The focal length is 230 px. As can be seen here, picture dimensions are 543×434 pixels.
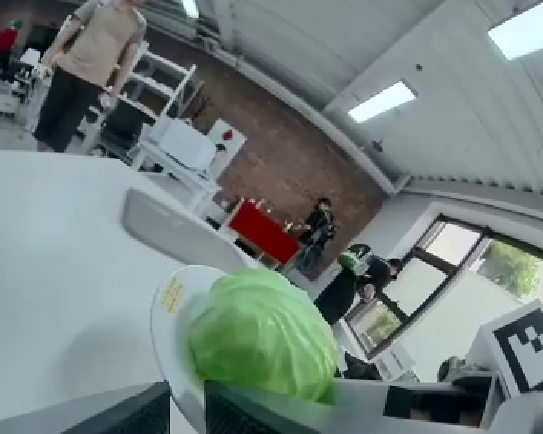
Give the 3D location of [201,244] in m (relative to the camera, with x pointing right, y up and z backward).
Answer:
(-0.158, -0.061, -0.516)

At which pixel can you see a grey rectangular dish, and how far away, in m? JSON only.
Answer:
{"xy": [158, 221], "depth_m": 0.444}

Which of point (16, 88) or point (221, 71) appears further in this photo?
point (221, 71)

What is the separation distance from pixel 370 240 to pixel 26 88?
19.076 feet

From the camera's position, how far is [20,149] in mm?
1515

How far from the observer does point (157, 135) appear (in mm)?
1954

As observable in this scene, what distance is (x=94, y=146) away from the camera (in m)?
2.79

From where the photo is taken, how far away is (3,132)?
4.904 ft

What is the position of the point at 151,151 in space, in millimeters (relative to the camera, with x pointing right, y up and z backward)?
(-766, 475, -1411)

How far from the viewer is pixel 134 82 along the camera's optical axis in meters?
3.54

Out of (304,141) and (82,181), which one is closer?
(82,181)

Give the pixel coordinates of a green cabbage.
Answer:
[261,333]

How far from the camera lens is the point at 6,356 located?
0.07 m

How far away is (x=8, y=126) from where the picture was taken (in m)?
1.66

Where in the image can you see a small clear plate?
[171, 309]

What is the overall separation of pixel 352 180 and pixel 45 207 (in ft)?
14.75

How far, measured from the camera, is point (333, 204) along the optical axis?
432.3 centimetres

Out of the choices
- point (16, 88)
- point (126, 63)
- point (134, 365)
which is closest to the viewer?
point (134, 365)

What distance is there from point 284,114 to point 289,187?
4.107 ft

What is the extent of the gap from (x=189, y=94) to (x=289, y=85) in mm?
1691
